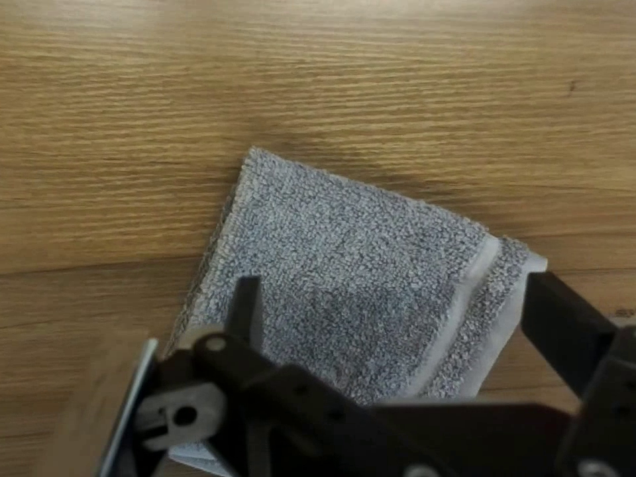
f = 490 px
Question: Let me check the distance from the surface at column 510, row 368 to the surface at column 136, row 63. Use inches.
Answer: 10.9 in.

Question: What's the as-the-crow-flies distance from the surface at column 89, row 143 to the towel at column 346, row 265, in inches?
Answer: 5.8 in.

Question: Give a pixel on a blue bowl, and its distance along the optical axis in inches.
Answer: Not in this picture.

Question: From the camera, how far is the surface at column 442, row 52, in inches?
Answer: 10.1 in.

